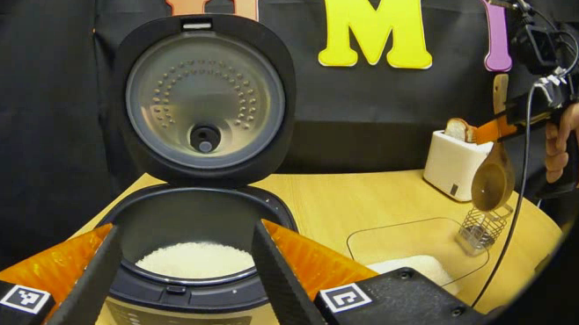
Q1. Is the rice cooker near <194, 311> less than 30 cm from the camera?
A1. Yes

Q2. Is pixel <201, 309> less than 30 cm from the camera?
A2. Yes

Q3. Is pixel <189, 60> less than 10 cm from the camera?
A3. No

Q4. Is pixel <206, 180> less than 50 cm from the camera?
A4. Yes

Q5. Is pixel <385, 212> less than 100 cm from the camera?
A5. Yes

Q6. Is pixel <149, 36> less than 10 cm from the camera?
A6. No

